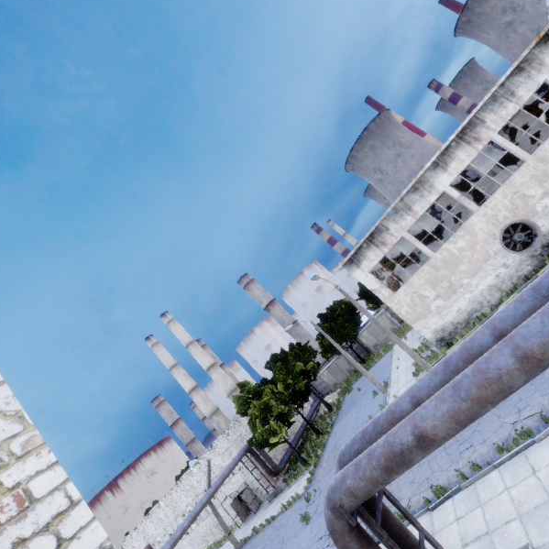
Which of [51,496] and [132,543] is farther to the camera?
[132,543]

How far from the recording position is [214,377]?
2165 inches

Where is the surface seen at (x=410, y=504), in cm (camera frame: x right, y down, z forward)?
(561, 952, 1183)

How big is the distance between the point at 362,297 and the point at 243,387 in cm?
2431

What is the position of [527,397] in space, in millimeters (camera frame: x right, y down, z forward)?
(9890, 4823, 11195)

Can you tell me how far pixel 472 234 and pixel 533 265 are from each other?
4.13m

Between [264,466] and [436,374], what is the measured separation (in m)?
31.3

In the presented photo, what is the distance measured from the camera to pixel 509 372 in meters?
3.93

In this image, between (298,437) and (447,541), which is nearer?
(447,541)

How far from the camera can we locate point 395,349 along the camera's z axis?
34.3 m

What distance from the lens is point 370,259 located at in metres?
23.1

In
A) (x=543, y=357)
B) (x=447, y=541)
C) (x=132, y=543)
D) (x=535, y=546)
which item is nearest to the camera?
(x=543, y=357)

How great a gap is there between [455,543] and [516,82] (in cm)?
2487

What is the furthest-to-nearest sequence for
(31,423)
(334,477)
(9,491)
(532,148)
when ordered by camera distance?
(532,148) → (334,477) → (31,423) → (9,491)

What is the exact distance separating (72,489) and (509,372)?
18.3 feet

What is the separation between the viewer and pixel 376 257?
22.9 metres

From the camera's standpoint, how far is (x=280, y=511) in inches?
934

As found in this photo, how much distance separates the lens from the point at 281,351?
38018 millimetres

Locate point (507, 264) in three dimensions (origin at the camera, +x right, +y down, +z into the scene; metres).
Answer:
(15.75, -0.64, 19.57)

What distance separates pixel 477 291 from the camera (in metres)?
20.4

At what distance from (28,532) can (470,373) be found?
219 inches

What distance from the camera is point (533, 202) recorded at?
18.8m
